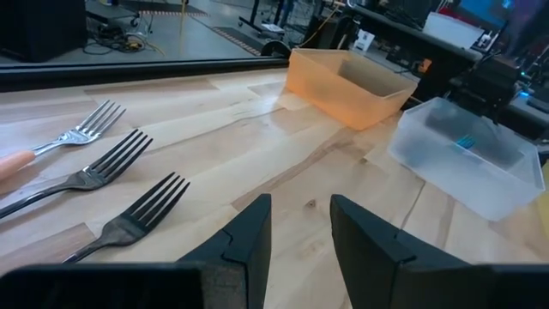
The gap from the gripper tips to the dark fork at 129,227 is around 142 mm.
